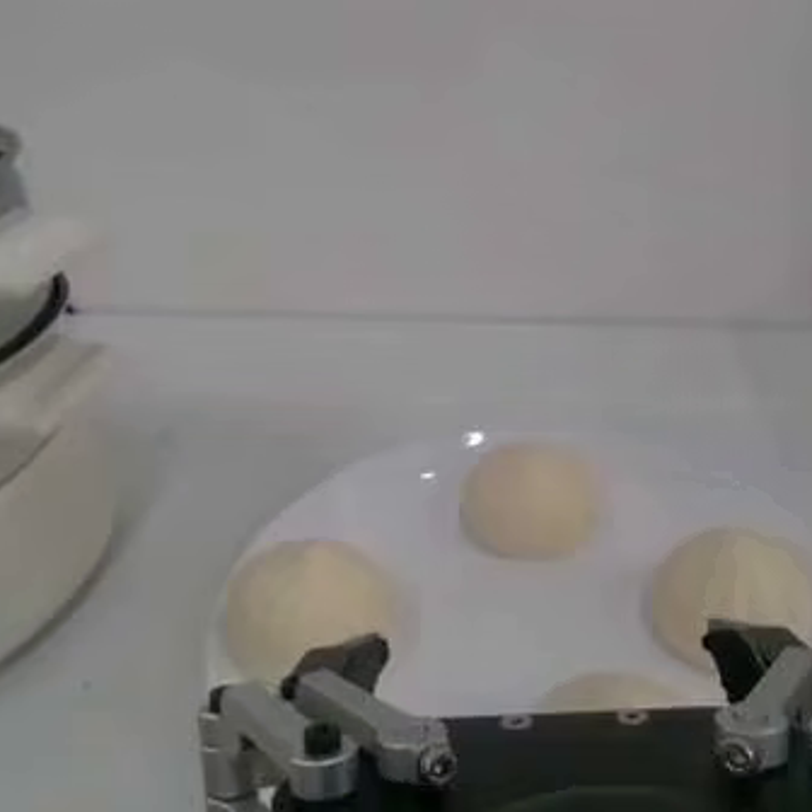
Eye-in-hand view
How wide does the hand have to open to take the baozi at (535, 501)? Round it. Don't use digits. nine centimetres
